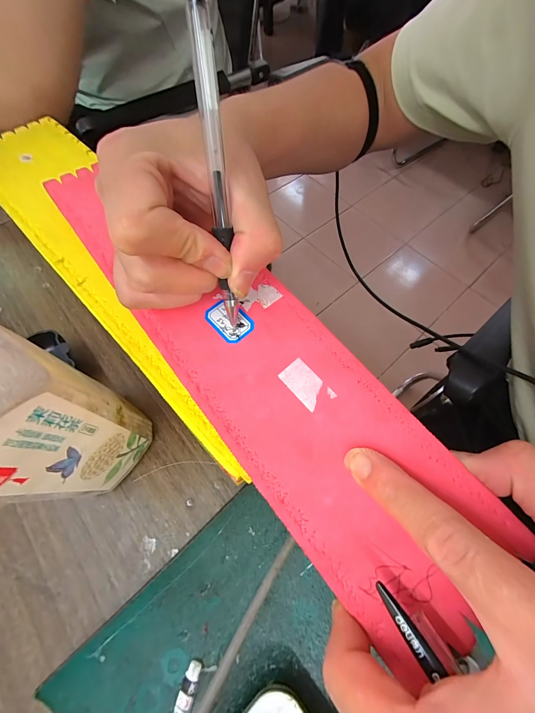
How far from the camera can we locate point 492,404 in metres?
0.304

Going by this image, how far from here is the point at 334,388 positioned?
15.5 centimetres

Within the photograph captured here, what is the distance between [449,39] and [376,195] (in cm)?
121.4

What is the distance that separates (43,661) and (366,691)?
189 millimetres

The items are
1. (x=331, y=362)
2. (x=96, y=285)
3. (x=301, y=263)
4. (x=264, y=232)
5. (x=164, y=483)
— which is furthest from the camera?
(x=301, y=263)

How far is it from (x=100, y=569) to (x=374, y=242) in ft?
4.700

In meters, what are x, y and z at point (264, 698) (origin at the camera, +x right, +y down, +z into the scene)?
(0.000, 0.168, 0.157)

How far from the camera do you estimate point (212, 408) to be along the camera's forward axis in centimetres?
15.4

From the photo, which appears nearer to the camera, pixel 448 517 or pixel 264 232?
pixel 448 517

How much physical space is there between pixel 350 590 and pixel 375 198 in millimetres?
1472

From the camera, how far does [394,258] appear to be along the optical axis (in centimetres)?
115.3

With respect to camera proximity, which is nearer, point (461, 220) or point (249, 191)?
point (249, 191)

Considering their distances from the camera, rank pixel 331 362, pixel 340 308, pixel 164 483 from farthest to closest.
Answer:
pixel 340 308 > pixel 164 483 > pixel 331 362

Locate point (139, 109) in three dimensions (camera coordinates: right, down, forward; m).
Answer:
(-0.211, -0.416, 0.491)

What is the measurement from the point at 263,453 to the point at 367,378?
66mm

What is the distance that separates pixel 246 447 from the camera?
5.78 inches

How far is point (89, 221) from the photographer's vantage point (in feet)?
0.668

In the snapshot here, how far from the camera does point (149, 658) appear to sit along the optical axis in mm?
179

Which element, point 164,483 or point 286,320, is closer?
point 286,320

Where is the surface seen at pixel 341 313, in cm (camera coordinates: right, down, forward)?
(27.5, -15.9, 105.1)

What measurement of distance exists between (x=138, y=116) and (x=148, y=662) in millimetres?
677

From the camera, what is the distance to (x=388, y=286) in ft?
3.686

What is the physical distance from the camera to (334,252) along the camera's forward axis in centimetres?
117.4
